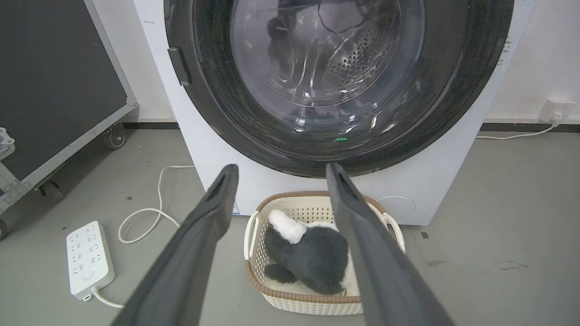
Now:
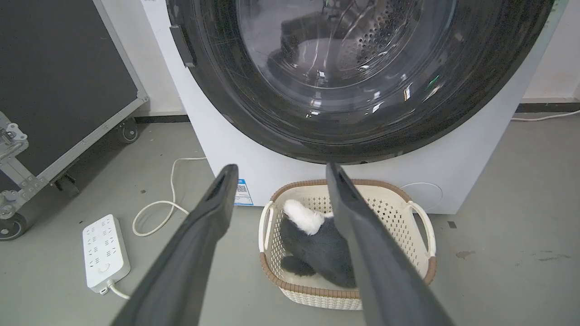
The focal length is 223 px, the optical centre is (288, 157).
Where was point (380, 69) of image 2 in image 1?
[359, 94]
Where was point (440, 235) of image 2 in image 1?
[413, 245]
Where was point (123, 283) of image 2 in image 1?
[108, 290]
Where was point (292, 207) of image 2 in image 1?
[277, 216]
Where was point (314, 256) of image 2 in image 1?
[296, 264]
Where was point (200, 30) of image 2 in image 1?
[196, 53]
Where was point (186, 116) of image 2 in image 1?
[175, 123]
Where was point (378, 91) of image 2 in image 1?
[357, 113]
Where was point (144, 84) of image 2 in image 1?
[134, 90]
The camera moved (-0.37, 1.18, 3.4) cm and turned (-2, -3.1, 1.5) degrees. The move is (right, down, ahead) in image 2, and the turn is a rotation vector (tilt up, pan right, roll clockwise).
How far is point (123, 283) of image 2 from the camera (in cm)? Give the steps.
In image 1: (108, 290)
Lens distortion: too large to triangulate
Estimated depth ≈ 54.0 cm
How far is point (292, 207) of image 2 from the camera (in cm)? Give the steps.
In image 1: (277, 216)
Lens distortion: small
Corrected for the turn = (277, 216) rotated by (2, 3.1, -1.5) degrees = (291, 208)
Disparity in x = 291 - 292 = -1 px, too small to triangulate
Estimated depth ≈ 47.4 cm
